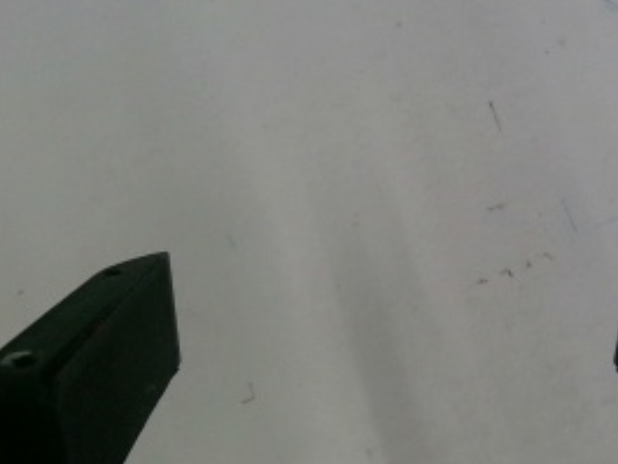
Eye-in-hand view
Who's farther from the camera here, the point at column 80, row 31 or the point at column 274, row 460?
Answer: Out of the point at column 80, row 31 and the point at column 274, row 460, the one further from the camera is the point at column 80, row 31.
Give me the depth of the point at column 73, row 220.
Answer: From where the picture was taken, the point at column 73, row 220 is about 0.23m away.
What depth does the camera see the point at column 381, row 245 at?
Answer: The point at column 381, row 245 lies at roughly 0.21m from the camera.
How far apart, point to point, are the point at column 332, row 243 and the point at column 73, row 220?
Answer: The actual distance between the point at column 332, row 243 and the point at column 73, row 220 is close to 0.11m.
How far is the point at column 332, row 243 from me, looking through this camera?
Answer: From the viewpoint of this photo, the point at column 332, row 243 is 0.21m away.
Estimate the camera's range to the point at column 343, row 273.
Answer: The camera sees the point at column 343, row 273 at a depth of 0.21m.
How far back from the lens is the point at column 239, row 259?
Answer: The estimated depth of the point at column 239, row 259 from the camera is 0.22m.
